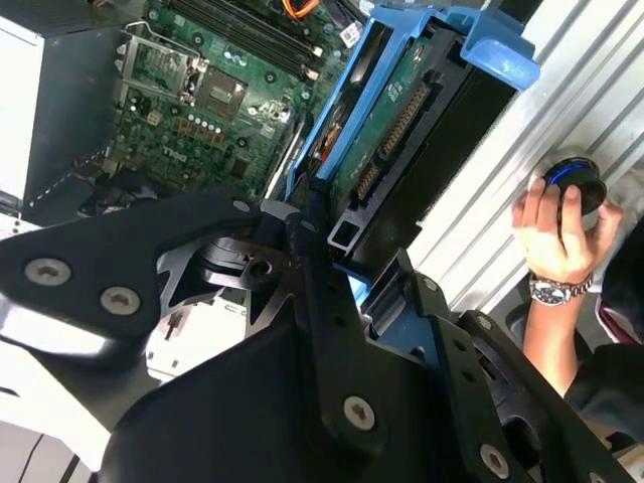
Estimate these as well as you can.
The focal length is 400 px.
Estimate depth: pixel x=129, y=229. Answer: I'd say 83 millimeters.
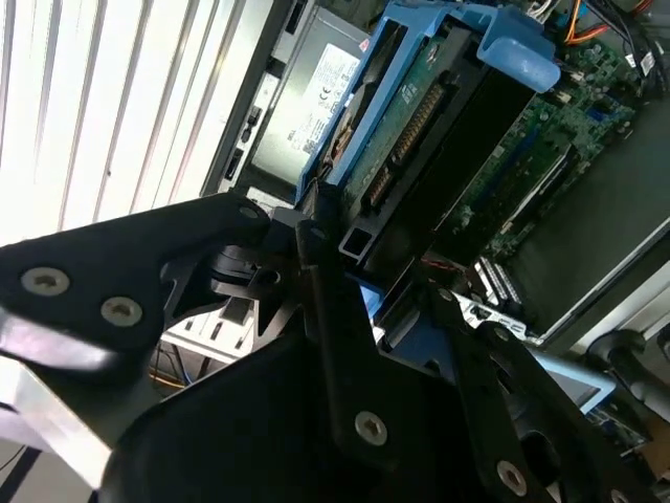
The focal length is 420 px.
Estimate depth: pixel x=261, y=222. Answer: I'd say 109 millimeters.
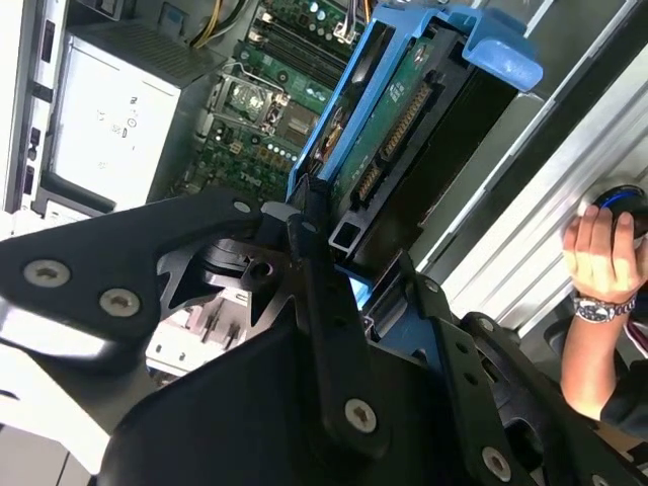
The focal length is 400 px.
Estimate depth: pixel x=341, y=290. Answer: I'd say 92 millimeters.
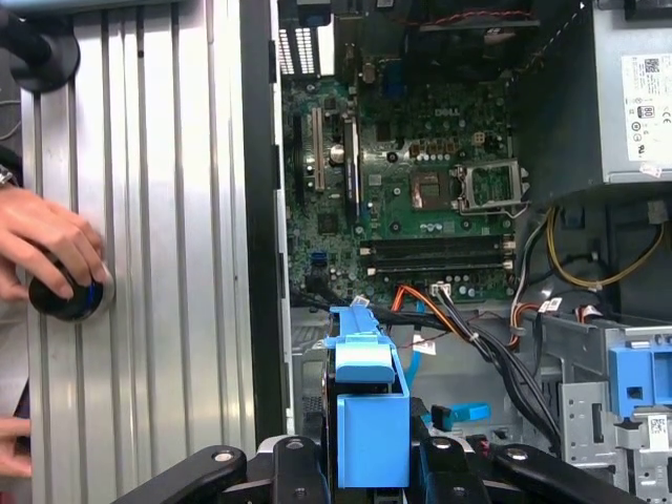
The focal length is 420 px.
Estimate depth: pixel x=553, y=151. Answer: I'd say 369 millimeters.
